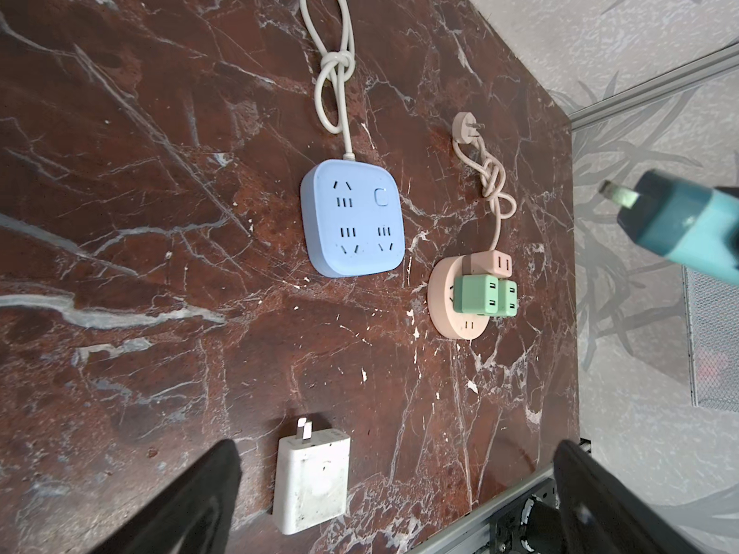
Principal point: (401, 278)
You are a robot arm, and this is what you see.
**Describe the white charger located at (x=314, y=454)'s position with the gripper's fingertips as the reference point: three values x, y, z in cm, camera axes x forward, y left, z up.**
(15.4, 6.7, -7.7)

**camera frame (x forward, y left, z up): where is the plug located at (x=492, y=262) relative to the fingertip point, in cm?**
(26.9, -10.6, 7.0)

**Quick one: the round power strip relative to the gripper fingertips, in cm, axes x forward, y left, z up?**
(29.0, -6.9, 0.0)

